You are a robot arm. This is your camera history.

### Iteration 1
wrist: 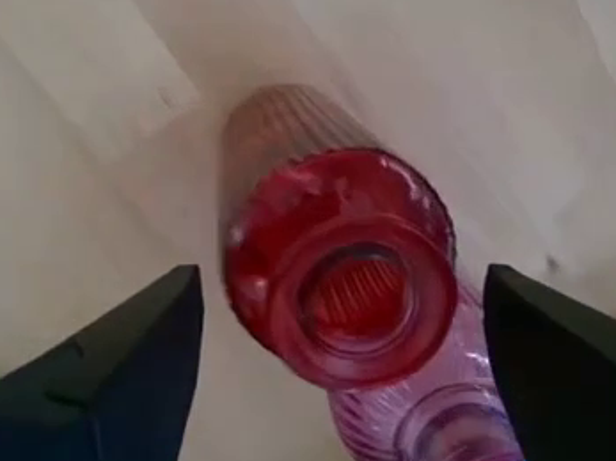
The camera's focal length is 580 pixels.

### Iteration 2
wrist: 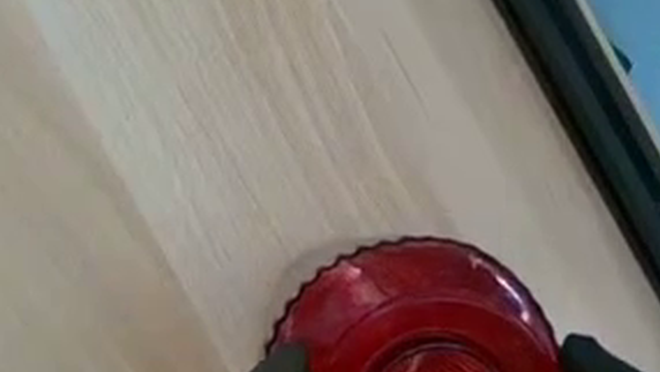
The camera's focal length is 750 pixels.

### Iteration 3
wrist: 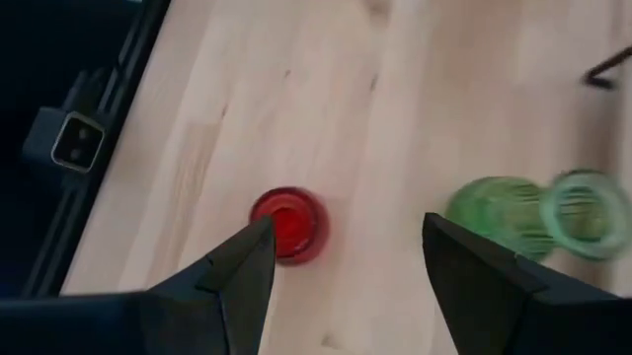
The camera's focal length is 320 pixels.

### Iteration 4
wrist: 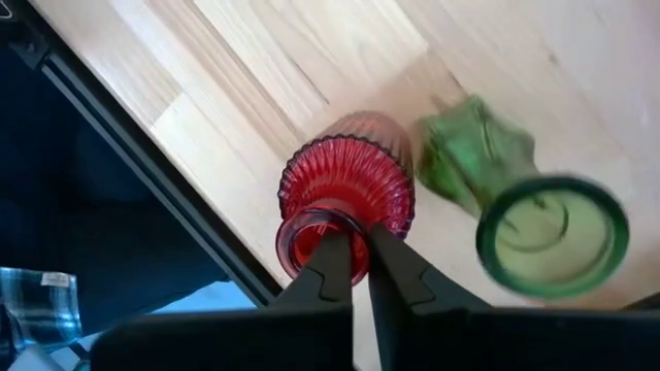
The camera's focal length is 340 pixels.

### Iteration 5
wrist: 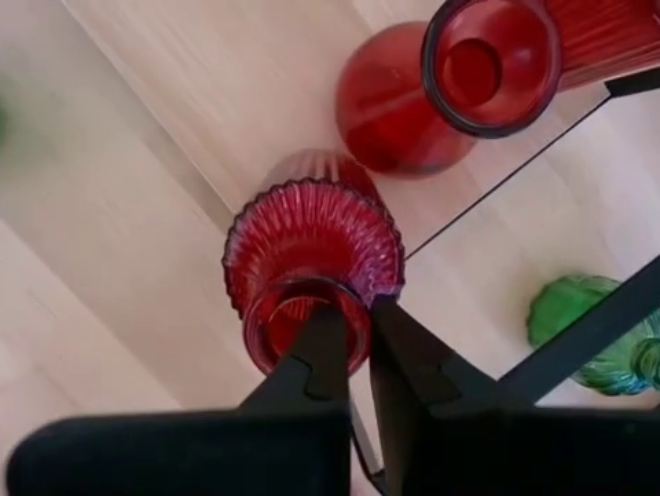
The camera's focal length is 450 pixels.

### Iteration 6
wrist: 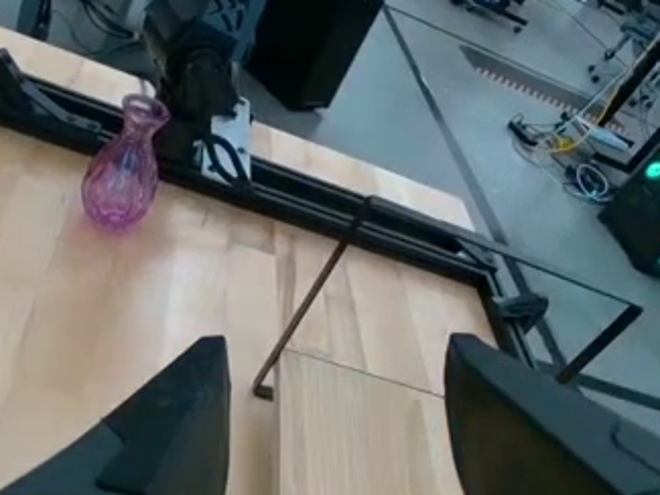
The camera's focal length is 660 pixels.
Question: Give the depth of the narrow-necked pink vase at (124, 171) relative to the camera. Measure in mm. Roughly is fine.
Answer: The depth is 516 millimetres.

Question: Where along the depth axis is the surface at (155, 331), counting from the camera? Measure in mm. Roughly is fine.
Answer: 478 millimetres.

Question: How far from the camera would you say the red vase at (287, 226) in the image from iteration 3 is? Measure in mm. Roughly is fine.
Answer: I'd say 201 millimetres.

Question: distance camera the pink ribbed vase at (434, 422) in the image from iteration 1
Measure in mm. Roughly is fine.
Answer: Roughly 147 millimetres from the viewpoint.

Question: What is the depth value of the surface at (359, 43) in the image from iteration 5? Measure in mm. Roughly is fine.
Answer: 226 millimetres from the camera.

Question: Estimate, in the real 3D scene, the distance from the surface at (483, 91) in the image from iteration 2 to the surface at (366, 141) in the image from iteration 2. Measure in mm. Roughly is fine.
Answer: Roughly 67 millimetres.

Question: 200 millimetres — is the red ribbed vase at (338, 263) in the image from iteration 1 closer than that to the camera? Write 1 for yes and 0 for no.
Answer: 1

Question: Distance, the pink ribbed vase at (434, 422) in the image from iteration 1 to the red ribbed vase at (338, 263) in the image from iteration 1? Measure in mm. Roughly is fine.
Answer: About 61 millimetres.

